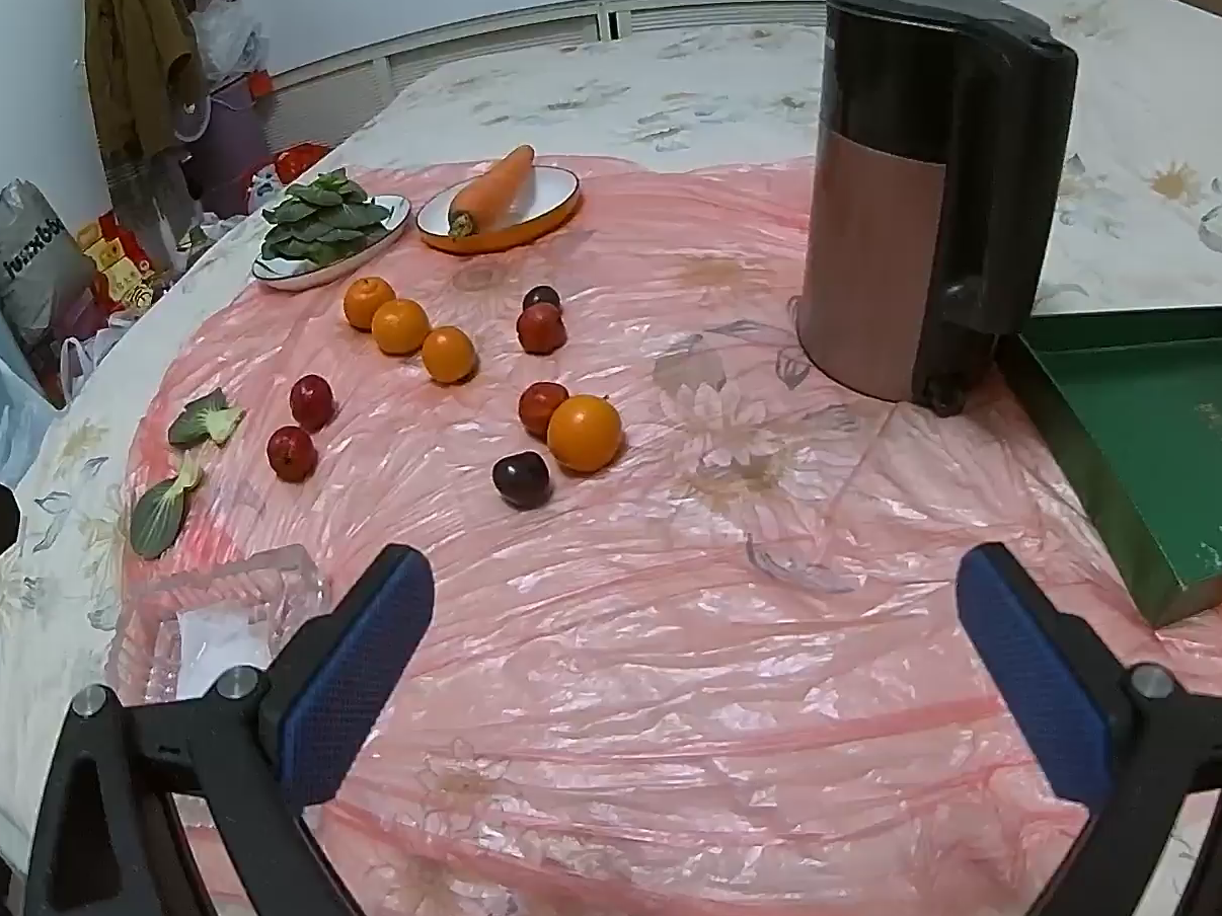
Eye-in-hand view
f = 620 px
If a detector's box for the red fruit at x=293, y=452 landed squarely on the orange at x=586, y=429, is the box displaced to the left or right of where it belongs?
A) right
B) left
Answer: A
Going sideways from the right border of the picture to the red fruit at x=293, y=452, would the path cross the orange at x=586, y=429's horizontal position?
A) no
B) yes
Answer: B
